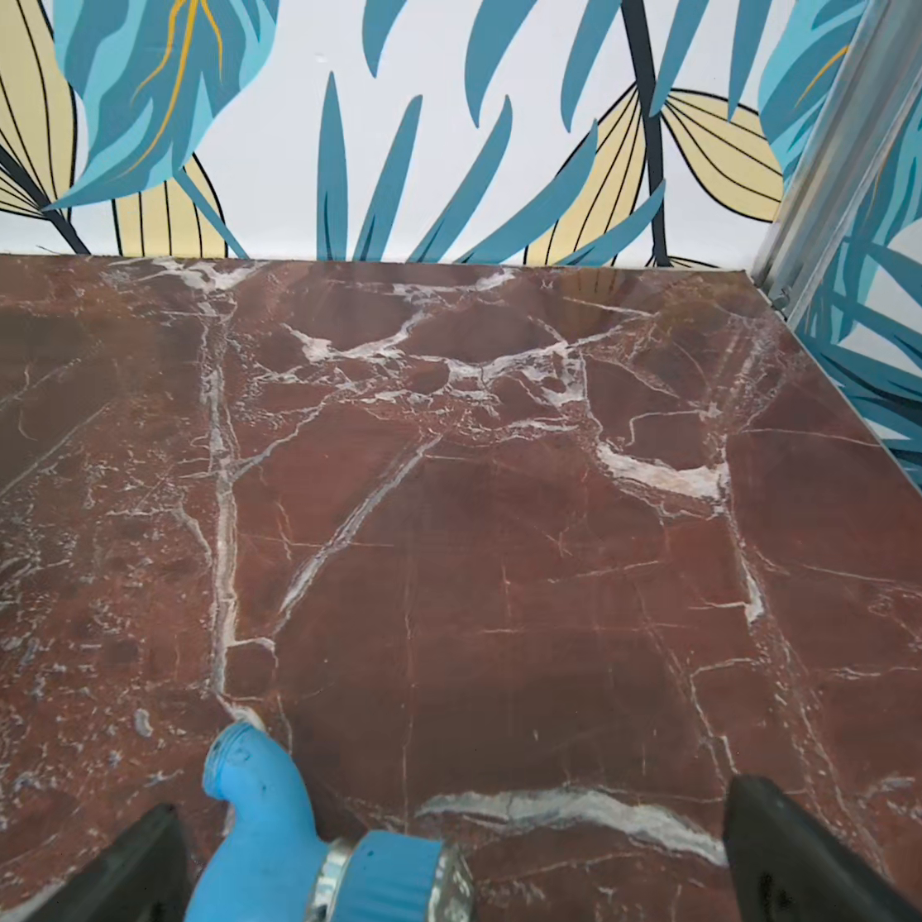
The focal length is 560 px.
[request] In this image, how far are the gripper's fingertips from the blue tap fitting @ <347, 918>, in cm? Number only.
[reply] 5.8
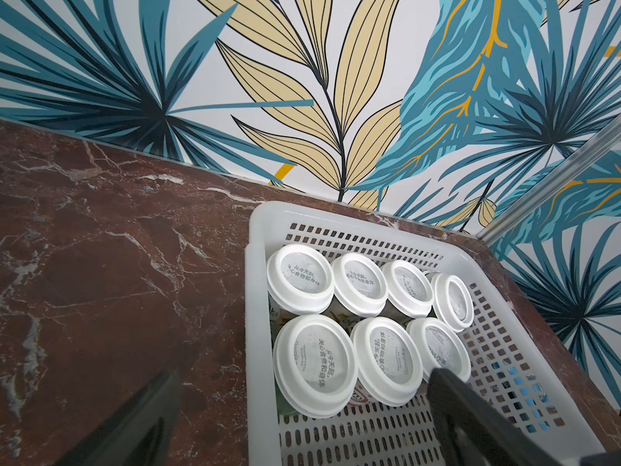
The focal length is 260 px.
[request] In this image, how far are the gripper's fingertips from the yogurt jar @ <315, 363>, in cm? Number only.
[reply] 12.7
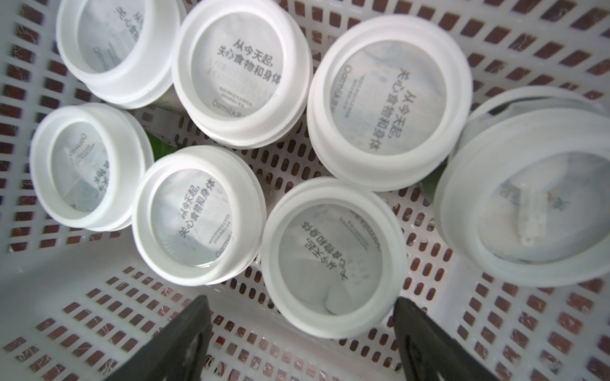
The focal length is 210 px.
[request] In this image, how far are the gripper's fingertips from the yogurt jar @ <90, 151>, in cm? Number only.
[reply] 15.0
